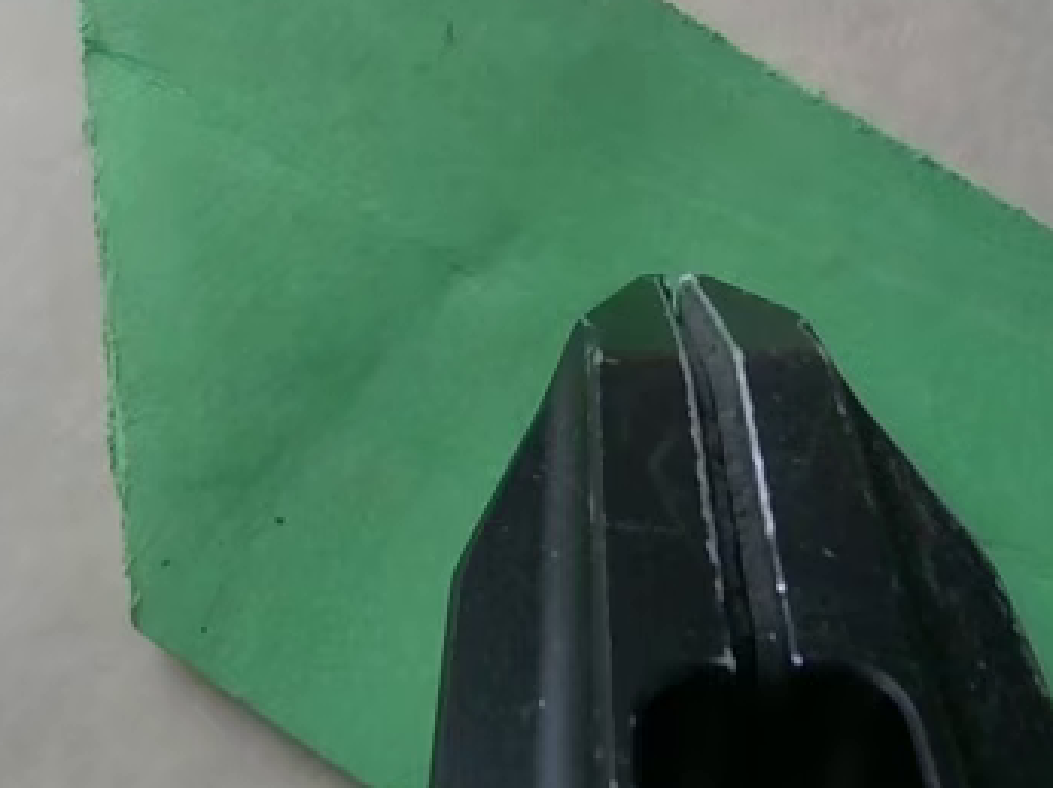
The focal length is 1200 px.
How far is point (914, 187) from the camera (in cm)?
11.3
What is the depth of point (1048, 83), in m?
0.120
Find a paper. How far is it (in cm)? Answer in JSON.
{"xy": [394, 126], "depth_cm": 10.5}
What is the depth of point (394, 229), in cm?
10.1
